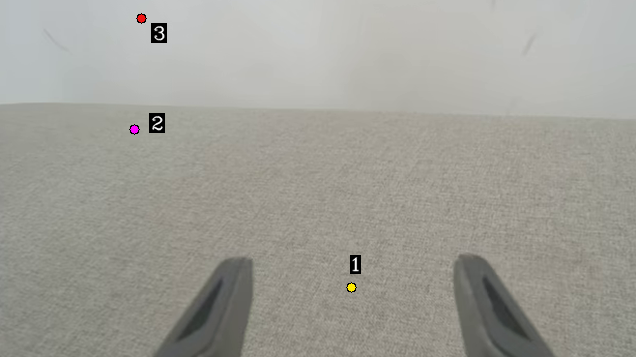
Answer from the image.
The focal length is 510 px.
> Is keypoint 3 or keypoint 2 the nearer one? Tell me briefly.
The closer one is keypoint 2.
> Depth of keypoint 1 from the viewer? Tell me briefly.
Keypoint 1 sits about 188 mm away.
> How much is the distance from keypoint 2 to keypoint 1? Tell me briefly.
I'd say 249 mm.
